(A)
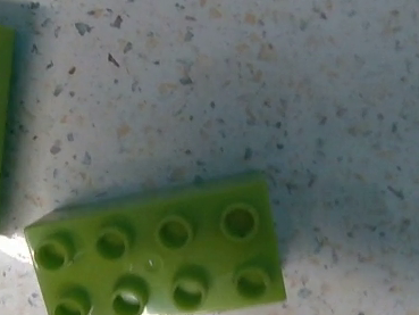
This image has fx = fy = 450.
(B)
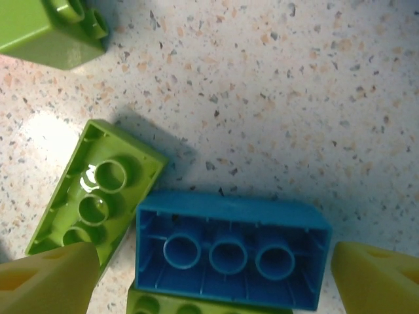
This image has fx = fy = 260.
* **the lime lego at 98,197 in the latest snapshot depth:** 10 centimeters
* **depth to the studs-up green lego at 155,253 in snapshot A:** 11 centimeters
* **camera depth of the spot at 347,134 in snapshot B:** 10 centimeters
